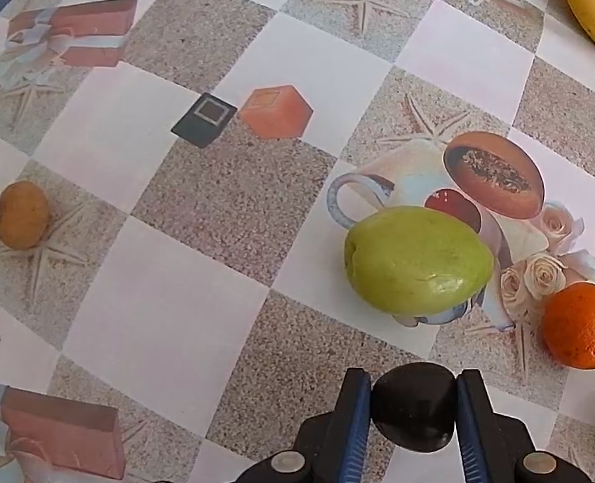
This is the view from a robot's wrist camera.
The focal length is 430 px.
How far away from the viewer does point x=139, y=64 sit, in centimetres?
19.0
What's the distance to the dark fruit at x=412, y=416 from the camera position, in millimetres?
105
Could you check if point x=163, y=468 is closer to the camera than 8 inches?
yes
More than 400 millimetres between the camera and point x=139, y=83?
no
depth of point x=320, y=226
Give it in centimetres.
17.1
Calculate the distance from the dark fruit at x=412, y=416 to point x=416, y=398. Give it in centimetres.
0.5
